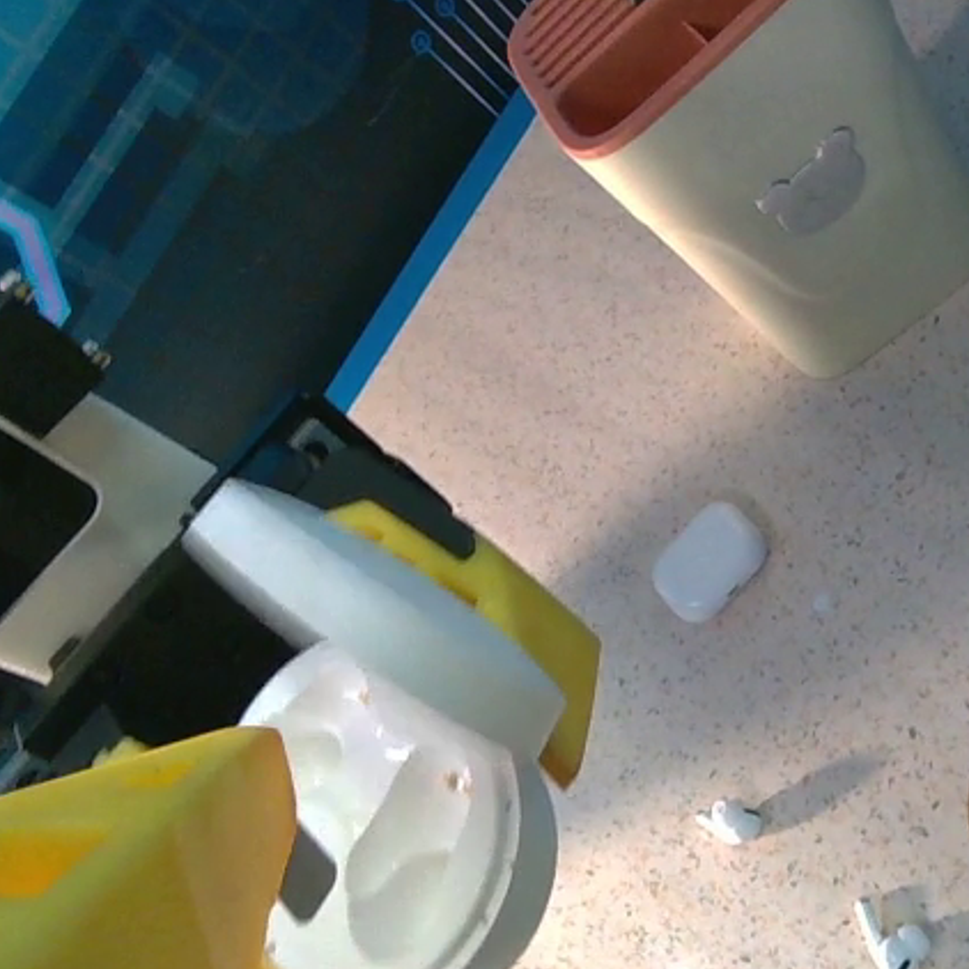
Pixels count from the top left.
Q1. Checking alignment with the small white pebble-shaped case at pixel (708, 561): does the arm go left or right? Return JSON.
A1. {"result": "right"}

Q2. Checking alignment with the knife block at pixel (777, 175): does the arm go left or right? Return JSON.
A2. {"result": "right"}

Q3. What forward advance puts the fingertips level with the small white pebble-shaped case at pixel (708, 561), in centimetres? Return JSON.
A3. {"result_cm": 31.0}

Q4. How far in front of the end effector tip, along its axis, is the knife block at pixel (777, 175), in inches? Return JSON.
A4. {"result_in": 11.9}

